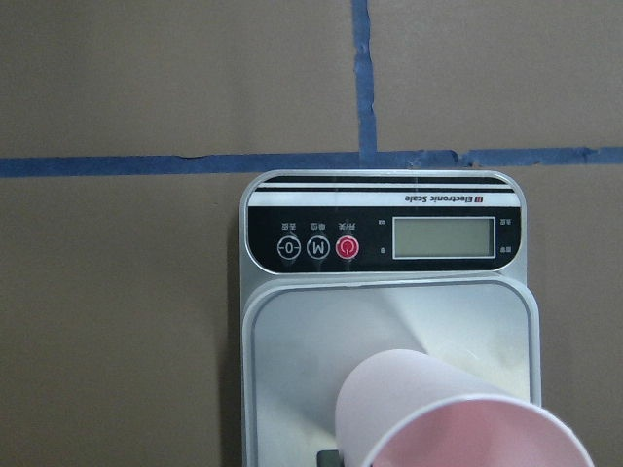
- Is the spot at pixel [529, 395] nearer than 0.41 m to the camera or not?
- yes
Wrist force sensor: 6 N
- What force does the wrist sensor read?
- 6 N
- Looking at this photo, what's the depth of the spot at pixel [342, 80]?
- around 0.247 m
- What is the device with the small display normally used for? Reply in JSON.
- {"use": "weighing things"}
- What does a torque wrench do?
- It tightens a bolt or nut to a set torque.
- Find out if the scale at pixel [379, 233] is farther than 0.5 m from the camera
- no
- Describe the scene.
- An electronic scale sits on a brown surface marked with strips of blue tape, its printed text upside down to the camera. A light pink cup is tilted above its silver platform. The scale's display looks blank.
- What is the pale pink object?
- It is a cup.
